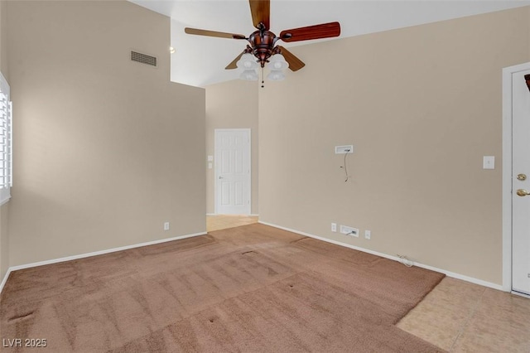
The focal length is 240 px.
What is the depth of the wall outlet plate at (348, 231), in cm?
360.0
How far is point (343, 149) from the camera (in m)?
3.627
